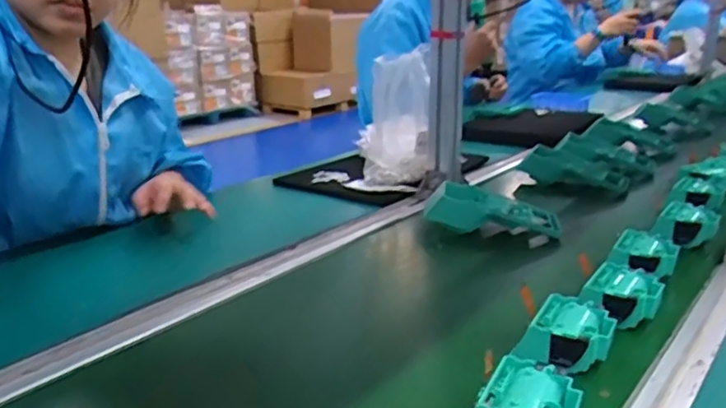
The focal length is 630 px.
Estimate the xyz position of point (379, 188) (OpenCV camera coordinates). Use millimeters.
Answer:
(28, -25, 1033)

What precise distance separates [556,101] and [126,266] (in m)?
1.351

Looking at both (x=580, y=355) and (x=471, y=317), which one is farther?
(x=471, y=317)

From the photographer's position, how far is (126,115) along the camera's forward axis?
922 mm

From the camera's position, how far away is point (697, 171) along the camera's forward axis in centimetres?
103.7

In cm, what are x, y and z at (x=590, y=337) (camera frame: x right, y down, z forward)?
(19.4, 11.4, 53.4)

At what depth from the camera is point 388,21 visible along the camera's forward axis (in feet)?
5.461

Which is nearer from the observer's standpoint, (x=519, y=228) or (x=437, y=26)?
(x=519, y=228)

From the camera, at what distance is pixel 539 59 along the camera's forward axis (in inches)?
110.90

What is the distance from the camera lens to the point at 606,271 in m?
0.661

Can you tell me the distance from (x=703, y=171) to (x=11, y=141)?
1.027 meters

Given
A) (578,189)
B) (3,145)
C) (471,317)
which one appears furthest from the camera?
(578,189)

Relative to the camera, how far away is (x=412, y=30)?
1.592 m

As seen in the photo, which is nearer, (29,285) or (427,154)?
(29,285)

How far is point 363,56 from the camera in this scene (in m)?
1.743

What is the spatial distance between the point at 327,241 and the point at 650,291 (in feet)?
1.314

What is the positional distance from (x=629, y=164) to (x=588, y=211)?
0.695 feet

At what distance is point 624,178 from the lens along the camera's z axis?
1.153m

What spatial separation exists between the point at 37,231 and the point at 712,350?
79.8 cm

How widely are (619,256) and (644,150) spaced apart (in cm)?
71.0

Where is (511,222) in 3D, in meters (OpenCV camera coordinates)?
(0.207, 0.026, 0.870)

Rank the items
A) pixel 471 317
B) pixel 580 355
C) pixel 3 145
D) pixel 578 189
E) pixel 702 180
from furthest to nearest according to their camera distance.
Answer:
pixel 578 189 > pixel 702 180 > pixel 471 317 > pixel 3 145 > pixel 580 355

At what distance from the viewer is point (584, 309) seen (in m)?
0.576
